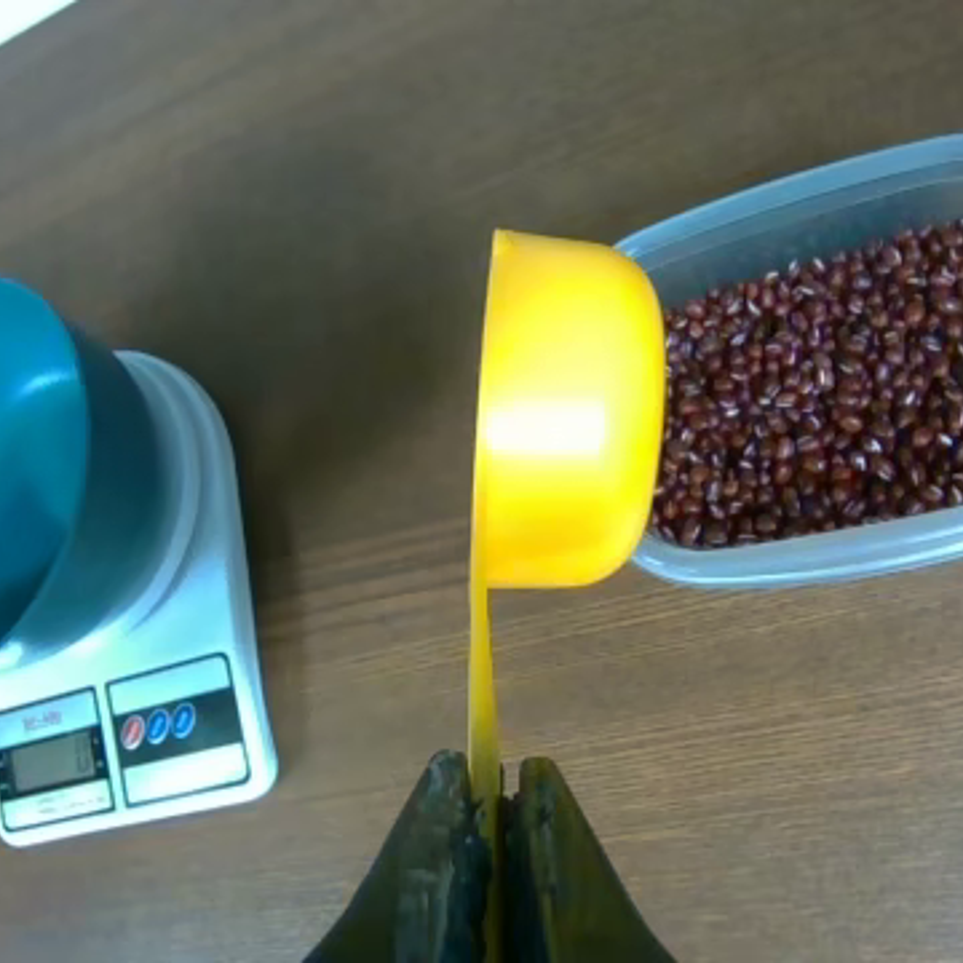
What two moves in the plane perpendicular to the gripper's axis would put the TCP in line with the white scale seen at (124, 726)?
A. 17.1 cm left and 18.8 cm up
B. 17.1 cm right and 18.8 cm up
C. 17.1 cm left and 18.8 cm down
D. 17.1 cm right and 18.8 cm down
C.
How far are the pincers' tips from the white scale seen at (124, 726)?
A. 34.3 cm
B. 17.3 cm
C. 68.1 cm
A.
